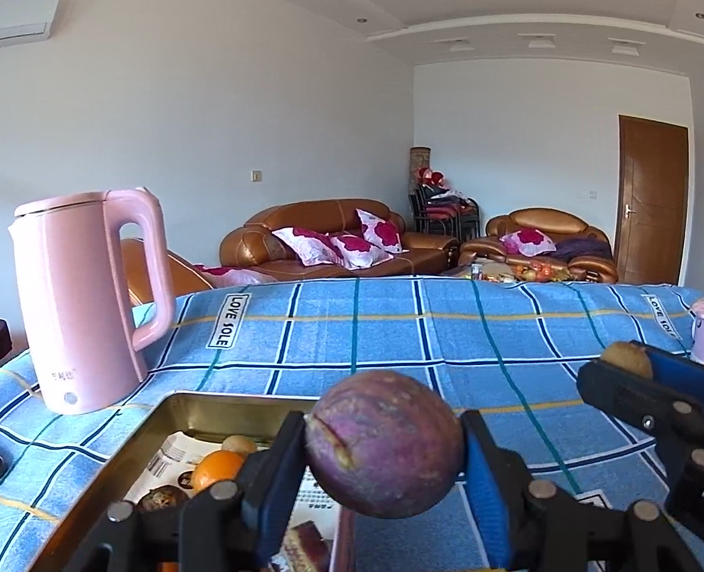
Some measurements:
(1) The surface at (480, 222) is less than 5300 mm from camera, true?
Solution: yes
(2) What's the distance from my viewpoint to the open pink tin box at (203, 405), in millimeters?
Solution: 253 mm
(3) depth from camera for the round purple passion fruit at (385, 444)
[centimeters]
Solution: 8.8 cm
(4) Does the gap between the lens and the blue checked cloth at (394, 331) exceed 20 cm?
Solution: yes
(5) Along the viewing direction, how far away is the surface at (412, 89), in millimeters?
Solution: 4349 mm
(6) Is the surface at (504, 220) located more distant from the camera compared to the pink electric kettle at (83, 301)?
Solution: yes
